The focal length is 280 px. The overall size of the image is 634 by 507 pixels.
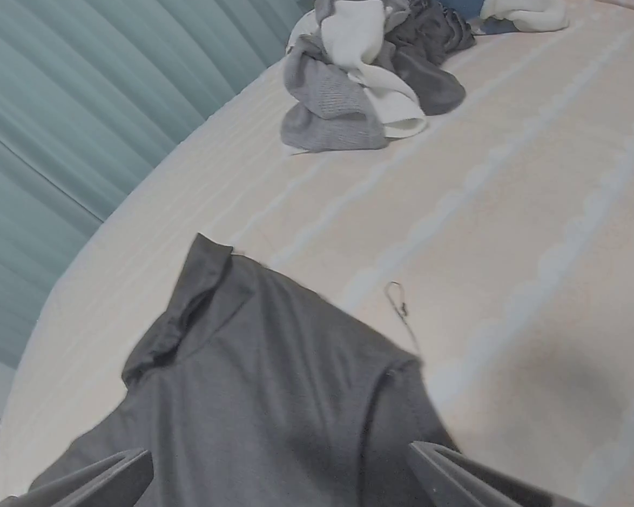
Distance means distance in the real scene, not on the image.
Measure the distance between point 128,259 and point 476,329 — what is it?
1.829ft

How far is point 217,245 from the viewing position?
24.7cm

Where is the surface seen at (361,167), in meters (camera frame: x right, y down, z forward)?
(0.042, -0.079, 0.262)

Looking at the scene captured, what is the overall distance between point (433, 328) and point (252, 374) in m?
0.113

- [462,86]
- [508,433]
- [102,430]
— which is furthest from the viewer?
[462,86]

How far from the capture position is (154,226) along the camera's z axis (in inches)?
19.78

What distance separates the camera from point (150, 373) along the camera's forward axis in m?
0.203

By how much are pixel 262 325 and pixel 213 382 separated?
57 millimetres

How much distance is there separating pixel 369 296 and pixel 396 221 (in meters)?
0.062

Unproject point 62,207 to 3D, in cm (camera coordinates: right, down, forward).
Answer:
(-133.7, -32.0, 114.7)

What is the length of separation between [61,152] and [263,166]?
1.427 metres

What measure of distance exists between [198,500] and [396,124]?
339 mm

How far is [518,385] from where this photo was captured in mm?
103

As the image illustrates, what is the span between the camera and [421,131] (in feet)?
0.846

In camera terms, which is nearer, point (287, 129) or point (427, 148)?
point (427, 148)

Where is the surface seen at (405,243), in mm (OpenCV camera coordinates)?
(58, -8, 184)

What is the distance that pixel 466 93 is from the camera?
0.888ft

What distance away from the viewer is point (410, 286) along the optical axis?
16.1 cm

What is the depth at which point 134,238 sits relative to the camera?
1.762 ft

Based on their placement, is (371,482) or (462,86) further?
(462,86)

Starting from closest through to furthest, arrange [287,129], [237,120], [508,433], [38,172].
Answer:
[508,433] → [287,129] → [237,120] → [38,172]

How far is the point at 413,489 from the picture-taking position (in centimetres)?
8.7

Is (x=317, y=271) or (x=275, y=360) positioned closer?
(x=275, y=360)
